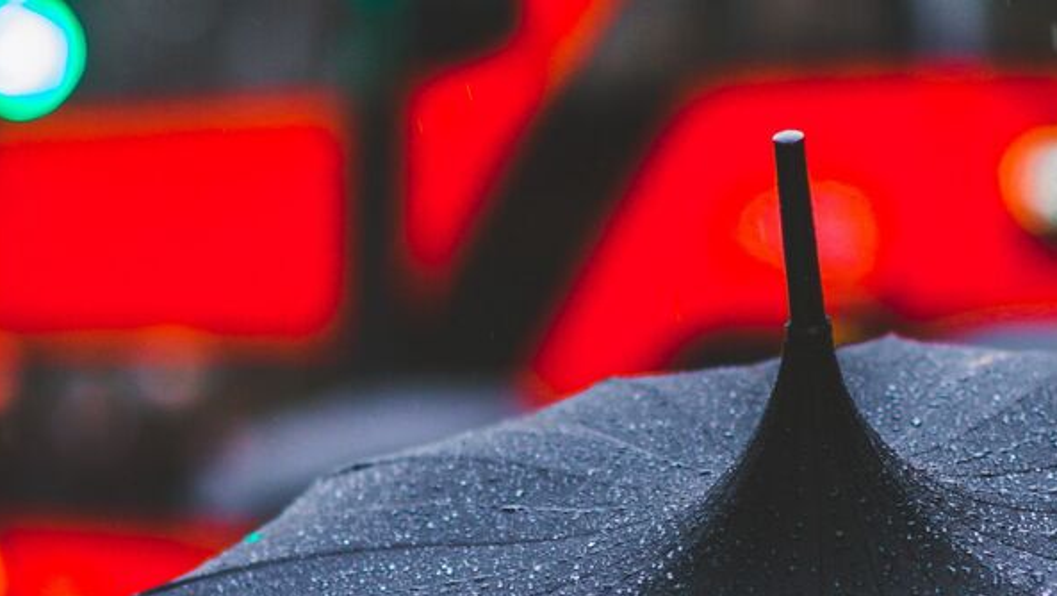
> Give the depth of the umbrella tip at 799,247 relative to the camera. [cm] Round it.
104 centimeters
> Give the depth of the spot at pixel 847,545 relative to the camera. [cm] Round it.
105 centimeters
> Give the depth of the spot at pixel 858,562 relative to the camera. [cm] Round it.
105 centimeters
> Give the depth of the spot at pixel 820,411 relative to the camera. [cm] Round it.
104 centimeters
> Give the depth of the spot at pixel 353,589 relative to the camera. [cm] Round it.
114 centimeters
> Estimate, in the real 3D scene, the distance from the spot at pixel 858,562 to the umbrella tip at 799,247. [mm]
113 millimeters
